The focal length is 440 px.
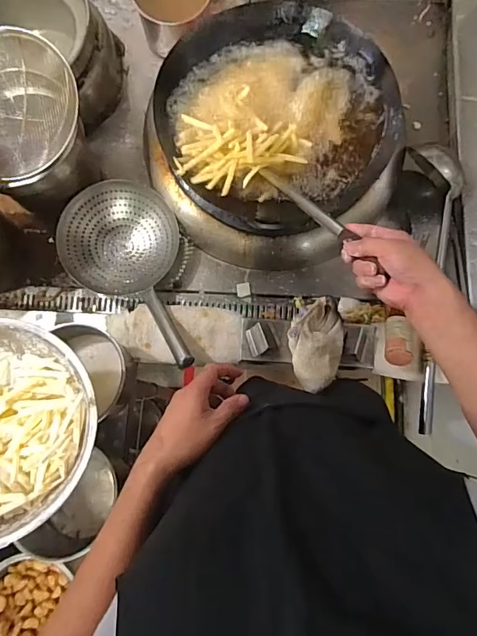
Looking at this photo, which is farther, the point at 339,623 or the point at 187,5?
the point at 187,5

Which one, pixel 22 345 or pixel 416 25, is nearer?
pixel 22 345

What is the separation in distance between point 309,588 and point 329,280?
29.44 inches

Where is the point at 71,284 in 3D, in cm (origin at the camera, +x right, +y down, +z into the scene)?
(-35.8, -7.1, 95.5)

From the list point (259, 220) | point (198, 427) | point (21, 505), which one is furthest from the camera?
point (259, 220)

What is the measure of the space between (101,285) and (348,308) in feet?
1.701

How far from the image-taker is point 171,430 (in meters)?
0.497

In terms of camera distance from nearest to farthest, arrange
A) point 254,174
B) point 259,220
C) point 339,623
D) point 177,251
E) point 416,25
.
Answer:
point 339,623 < point 254,174 < point 259,220 < point 177,251 < point 416,25

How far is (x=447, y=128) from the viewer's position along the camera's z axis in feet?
3.193

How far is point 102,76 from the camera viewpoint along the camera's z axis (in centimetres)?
98.4

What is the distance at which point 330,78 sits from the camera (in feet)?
2.724

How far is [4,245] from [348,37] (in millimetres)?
823

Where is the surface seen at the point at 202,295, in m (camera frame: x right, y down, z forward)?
(-0.077, -0.049, 0.948)

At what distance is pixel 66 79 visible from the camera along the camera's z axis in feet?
2.528

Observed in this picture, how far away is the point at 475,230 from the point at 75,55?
89.7 cm

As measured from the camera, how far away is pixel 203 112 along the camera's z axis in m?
0.814

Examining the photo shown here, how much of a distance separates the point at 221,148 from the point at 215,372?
16.59 inches

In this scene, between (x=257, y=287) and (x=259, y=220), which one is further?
(x=257, y=287)

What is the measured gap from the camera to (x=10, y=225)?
0.957 metres

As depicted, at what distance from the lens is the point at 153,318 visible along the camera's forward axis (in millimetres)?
849

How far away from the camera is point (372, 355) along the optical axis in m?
0.840

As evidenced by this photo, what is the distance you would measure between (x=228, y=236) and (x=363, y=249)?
0.384 meters

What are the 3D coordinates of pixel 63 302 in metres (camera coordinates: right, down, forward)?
(-0.375, -0.034, 0.957)
